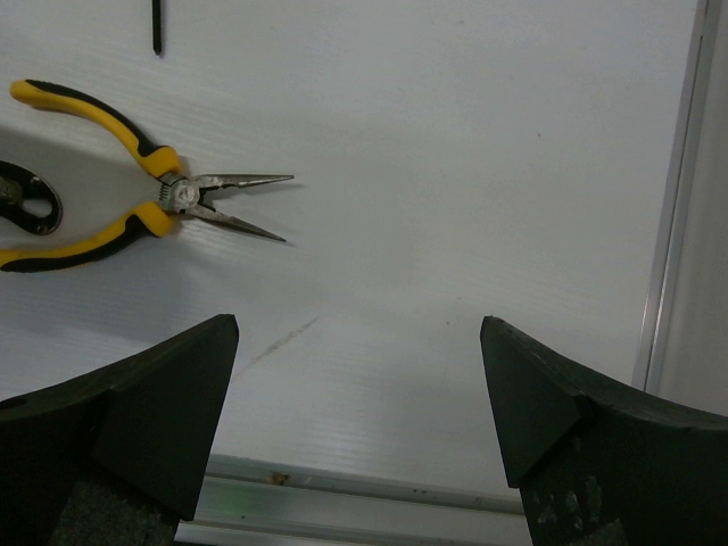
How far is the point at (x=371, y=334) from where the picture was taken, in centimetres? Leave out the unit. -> 26.6
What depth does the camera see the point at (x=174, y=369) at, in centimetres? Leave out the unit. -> 10.3
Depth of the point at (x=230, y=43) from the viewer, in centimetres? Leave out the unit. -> 25.6
